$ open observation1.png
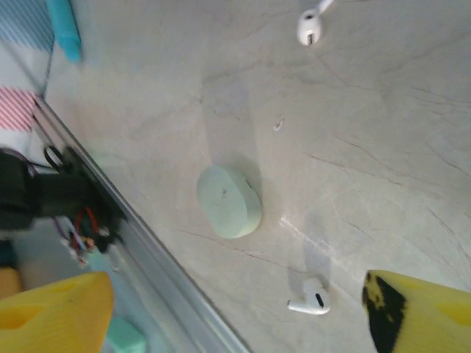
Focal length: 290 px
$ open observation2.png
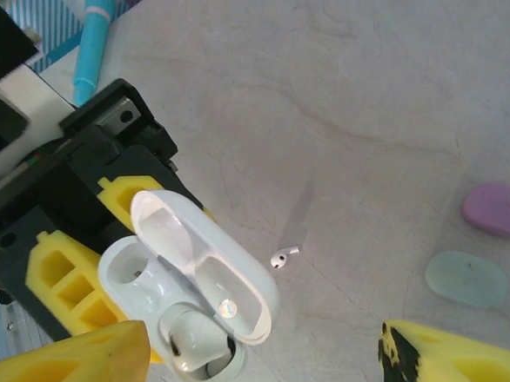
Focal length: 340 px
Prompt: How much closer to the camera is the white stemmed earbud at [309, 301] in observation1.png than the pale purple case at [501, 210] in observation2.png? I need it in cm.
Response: 10.8 cm

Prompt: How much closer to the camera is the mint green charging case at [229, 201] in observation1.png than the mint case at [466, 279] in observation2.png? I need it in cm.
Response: 6.4 cm

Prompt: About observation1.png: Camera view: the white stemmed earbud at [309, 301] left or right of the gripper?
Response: right

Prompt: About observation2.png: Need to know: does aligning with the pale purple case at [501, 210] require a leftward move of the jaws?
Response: no

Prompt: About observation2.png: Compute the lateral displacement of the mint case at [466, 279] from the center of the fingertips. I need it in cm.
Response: right: 16.9 cm

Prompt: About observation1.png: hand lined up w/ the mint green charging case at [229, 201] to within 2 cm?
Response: no

